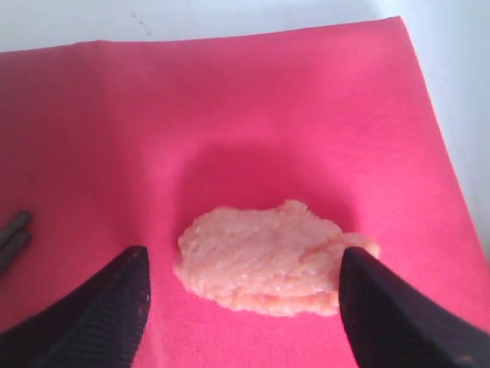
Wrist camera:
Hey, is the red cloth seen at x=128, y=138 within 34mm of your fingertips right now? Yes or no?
No

